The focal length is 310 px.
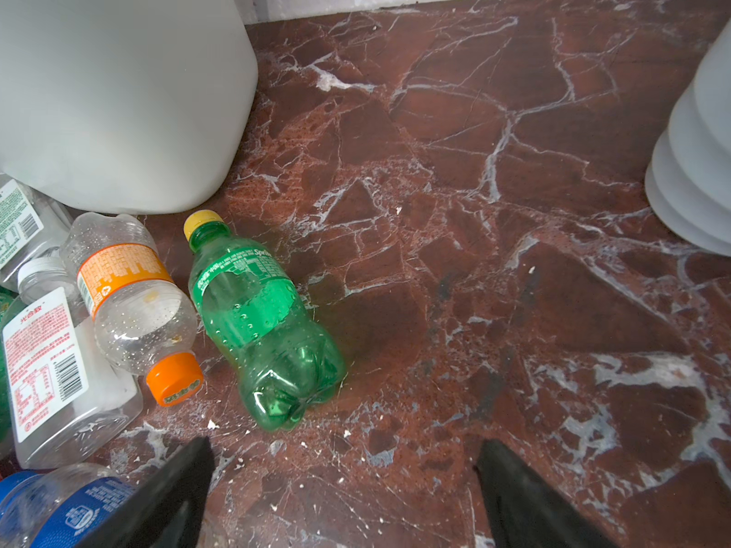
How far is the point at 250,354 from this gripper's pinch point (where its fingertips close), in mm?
90

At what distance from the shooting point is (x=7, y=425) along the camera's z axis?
0.21 metres

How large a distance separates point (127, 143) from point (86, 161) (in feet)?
0.09

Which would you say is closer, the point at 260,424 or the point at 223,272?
the point at 260,424

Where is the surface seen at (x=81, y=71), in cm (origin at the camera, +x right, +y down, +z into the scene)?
(-15.4, -10.3, 15.6)

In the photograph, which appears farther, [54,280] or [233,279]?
[54,280]

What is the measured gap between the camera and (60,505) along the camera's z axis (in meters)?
0.16

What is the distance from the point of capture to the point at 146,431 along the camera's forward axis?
0.707 feet

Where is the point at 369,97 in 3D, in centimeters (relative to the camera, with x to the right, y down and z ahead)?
(0.2, -15.8, 29.9)

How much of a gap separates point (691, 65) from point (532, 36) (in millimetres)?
116

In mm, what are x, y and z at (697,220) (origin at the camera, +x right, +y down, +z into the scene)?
(187, -28, 192)

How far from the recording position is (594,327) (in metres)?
0.20

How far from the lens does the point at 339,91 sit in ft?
1.01

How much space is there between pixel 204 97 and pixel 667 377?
35.7 cm

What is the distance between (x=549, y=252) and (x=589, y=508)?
13.8 cm

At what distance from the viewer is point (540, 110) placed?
0.865ft

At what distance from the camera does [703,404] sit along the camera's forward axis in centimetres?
18.1

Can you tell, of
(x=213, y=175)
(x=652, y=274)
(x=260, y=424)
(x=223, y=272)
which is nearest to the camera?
(x=260, y=424)

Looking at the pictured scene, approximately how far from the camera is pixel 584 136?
0.25 meters

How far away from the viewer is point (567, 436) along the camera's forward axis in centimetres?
18.3

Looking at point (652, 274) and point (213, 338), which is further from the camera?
point (652, 274)

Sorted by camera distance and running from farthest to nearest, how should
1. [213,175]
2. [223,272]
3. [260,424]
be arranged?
[213,175] > [223,272] > [260,424]

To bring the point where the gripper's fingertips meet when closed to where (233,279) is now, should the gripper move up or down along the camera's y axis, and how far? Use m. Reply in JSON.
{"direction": "up", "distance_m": 0.048}

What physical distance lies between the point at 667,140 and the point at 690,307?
9.4 centimetres

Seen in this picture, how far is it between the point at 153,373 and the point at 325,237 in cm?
14.8

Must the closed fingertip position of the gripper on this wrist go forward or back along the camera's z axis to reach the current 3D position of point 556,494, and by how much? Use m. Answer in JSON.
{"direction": "back", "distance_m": 0.021}

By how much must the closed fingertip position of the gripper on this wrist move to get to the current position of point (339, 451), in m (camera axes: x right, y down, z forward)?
(-0.009, 0.055, 0.101)
